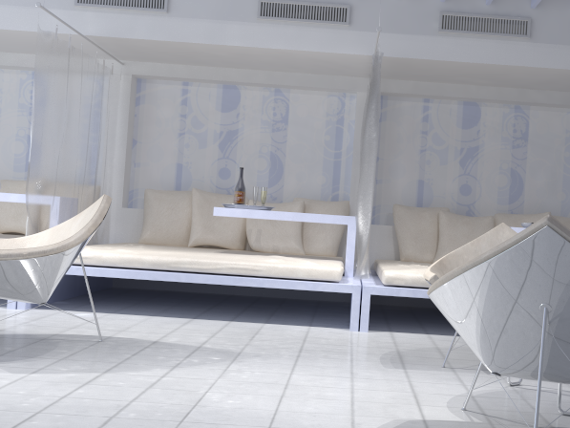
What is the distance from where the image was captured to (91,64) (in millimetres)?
6796

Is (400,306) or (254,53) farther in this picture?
(400,306)

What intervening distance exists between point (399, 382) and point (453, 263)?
1.12 meters

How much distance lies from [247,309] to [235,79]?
2.22 metres

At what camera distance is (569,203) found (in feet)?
24.7

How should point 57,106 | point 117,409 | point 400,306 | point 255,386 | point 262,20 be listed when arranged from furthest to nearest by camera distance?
1. point 400,306
2. point 262,20
3. point 57,106
4. point 255,386
5. point 117,409

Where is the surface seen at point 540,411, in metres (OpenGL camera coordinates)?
(1.01, -0.78, -3.28)

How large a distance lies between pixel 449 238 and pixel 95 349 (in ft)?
12.5

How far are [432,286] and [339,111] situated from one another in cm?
496

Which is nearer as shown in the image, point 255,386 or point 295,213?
point 255,386

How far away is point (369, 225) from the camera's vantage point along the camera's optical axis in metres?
5.56

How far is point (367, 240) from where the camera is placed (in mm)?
5541

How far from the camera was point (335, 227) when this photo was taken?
24.2ft

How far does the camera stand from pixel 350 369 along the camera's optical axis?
4030mm

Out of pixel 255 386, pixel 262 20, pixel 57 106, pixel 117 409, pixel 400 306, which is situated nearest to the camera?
pixel 117 409

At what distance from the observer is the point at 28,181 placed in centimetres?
566

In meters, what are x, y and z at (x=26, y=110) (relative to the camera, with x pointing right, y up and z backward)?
(-2.33, 0.94, -7.93)

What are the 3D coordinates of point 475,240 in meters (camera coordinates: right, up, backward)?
(1.09, -0.15, -4.77)

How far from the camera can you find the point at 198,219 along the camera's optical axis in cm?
738

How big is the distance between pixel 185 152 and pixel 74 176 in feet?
4.85

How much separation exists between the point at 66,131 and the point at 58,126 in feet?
0.49

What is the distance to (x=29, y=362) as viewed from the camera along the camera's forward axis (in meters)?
3.79

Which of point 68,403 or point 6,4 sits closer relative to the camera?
point 68,403
